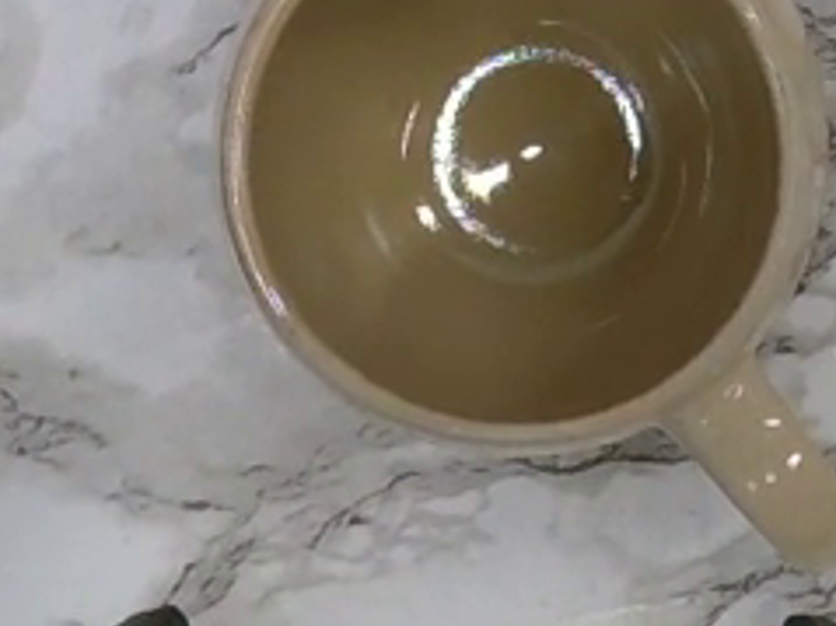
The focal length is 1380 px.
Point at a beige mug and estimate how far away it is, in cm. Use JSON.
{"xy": [526, 124], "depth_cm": 27.8}
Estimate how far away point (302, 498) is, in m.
0.308
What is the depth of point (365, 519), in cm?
30.9
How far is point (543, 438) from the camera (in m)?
0.212
